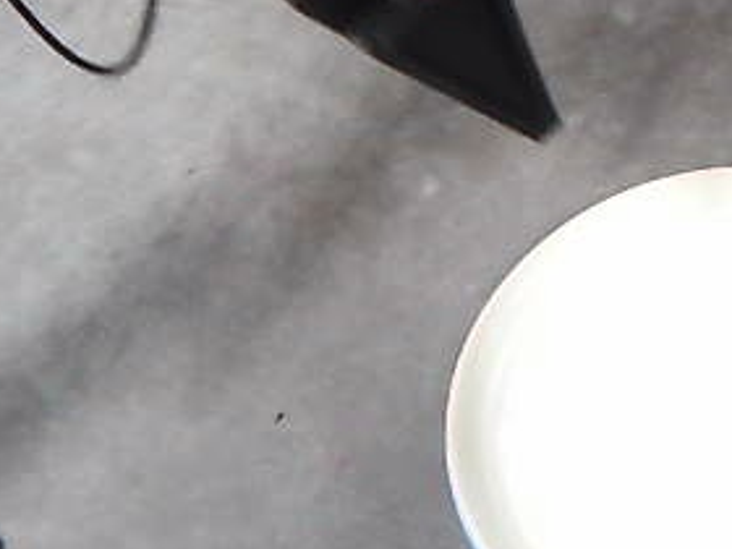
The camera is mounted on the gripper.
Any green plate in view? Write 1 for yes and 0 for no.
0
Would point x=440, y=534 be farther from the viewpoint than point x=194, y=69? Write 1 for yes and 0 for no.
0
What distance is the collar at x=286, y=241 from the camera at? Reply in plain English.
The camera can't see the collar from here.
Would you say point x=641, y=375 sits under 0.2 metres away from the camera? Write 1 for yes and 0 for no.
0
Give the pixel coordinates of a white plate.
x=730, y=403
